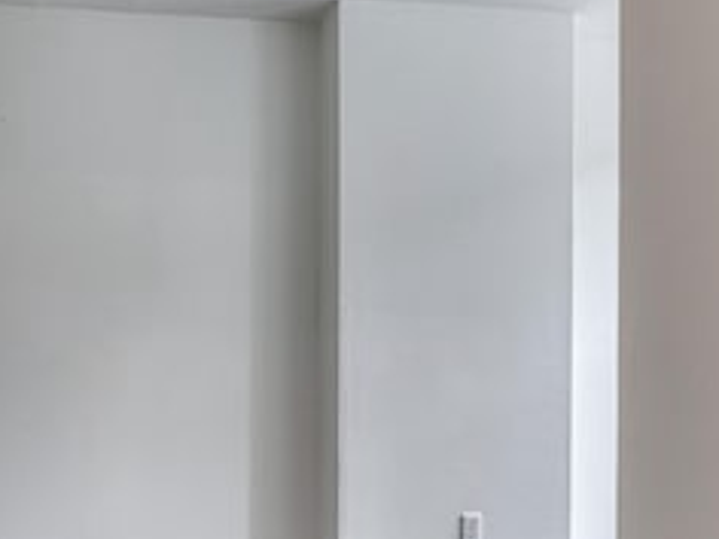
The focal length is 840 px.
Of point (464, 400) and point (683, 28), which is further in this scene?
point (464, 400)

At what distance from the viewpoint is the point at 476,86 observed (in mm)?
3691

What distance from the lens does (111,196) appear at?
10.6ft

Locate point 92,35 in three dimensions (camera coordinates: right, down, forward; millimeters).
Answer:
(-1038, -906, 3272)

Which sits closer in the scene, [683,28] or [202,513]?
[683,28]

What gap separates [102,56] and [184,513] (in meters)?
1.81

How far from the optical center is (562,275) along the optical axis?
12.2 ft

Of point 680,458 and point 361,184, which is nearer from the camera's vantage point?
point 680,458

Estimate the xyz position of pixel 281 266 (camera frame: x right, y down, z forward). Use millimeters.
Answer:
(-331, -8, 3477)

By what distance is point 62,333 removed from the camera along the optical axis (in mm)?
3078

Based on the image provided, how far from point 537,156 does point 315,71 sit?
3.08 feet

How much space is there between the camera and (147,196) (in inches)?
129

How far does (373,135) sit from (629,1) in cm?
239

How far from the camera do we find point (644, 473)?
1.01 metres

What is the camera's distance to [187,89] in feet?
11.2

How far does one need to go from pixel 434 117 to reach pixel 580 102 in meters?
0.82

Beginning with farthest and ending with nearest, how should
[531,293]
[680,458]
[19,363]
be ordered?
[531,293] > [19,363] > [680,458]

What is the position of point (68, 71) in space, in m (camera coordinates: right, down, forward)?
(-1.12, -0.77, 3.22)

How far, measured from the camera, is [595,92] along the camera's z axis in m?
4.15

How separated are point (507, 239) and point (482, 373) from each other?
1.77 ft

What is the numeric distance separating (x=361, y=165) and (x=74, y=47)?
3.91ft

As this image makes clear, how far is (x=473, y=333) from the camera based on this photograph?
354 cm

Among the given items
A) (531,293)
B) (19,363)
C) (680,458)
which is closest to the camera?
(680,458)
